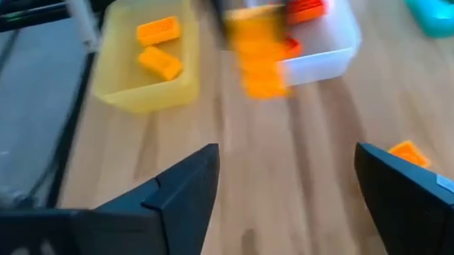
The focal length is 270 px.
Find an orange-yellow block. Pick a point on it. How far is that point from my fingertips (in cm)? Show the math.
Where the fingertips would meet: pixel (289, 153), depth: about 10.9 cm
Orange-yellow block: pixel (156, 59), depth: about 40.7 cm
Forward = object depth - fingertip depth = 40.7 - 10.9 = 29.8 cm
Right of the fingertips: about -17.6 cm
Down from the fingertips: about -9.4 cm
Distance = sqrt(forward^2 + right^2 + down^2) = sqrt(29.8^2 + (-17.6)^2 + (-9.4)^2) = 35.9 cm
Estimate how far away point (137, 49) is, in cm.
43.6
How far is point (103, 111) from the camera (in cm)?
40.4
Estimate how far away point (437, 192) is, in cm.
6.5
